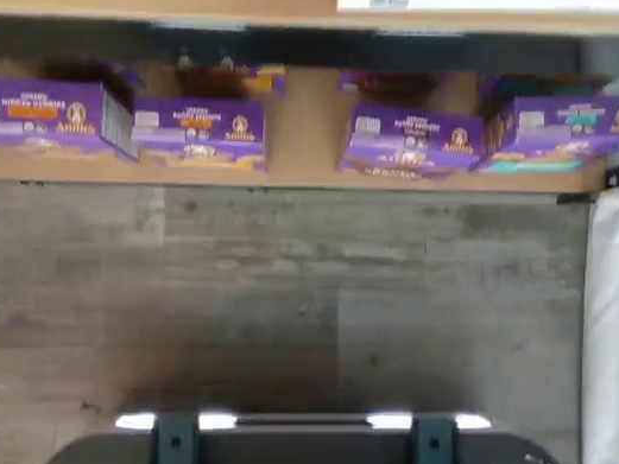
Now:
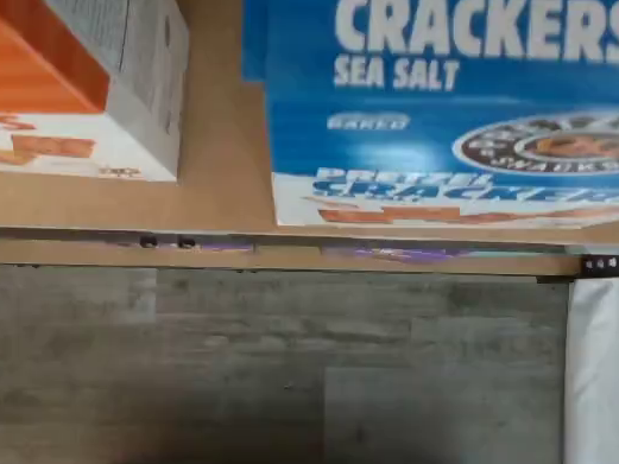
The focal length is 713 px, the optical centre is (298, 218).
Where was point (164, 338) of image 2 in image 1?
[173, 261]
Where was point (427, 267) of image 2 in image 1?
[444, 186]
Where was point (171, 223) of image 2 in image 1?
[215, 9]
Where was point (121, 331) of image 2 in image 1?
[129, 254]
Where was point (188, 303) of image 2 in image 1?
[197, 225]
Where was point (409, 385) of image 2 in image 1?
[424, 308]
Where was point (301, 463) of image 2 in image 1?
[314, 387]
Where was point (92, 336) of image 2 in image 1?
[98, 259]
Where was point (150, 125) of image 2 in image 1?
out of view
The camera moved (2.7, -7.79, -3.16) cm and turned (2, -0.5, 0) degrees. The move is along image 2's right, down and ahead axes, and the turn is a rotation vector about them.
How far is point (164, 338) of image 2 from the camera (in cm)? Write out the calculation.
In image 1: (173, 261)
Lens distortion: small
With the camera's turn undone = (173, 261) rotated by (-2, 0.5, 0) degrees = (179, 286)
Parallax in y = 286 - 338 = -52 px
Pixels from centre = 286 - 218 = 68 px
Depth = (focal length * move down - pixels from centre * move ahead) / parallax = (713 * (-7.79) - 68 * (-3.16)) / (-52) = (-5554.27 - (-214.88)) / (-52) = -5339.39 / (-52) = 102.7 cm
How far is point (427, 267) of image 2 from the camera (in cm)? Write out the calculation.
In image 1: (444, 186)
Lens distortion: small
With the camera's turn undone = (444, 186) rotated by (-2, 0.5, 0) degrees = (450, 211)
Parallax in y = 211 - 267 = -56 px
Pixels from centre = 211 - 218 = -7 px
Depth = (focal length * move down - pixels from centre * move ahead) / parallax = (713 * (-7.79) - (-7) * (-3.16)) / (-56) = (-5554.27 - 22.12) / (-56) = -5576.39 / (-56) = 99.6 cm
